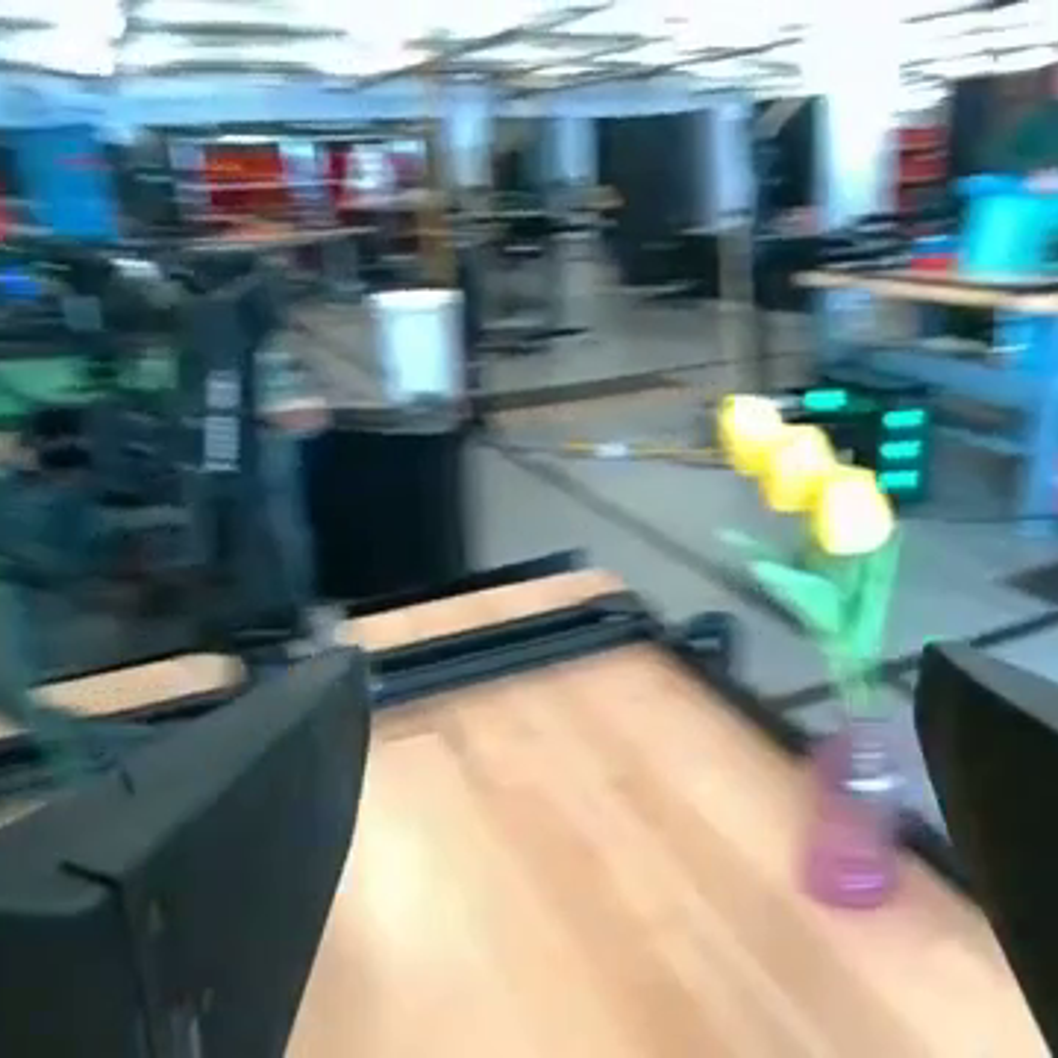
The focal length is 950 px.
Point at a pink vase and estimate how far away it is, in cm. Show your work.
Pixel: (853, 853)
Edges: (850, 907), (856, 722)
Size in pixels = sqrt((856 - 850)^2 + (907 - 722)^2) = 185 px
Real size: about 12.0 cm
Distance from the camera = focal length * real size / size in pixels = 950 * 12.0 / 185 = 61.6 cm
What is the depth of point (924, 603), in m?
2.743
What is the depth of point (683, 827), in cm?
68.1
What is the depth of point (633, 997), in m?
0.546
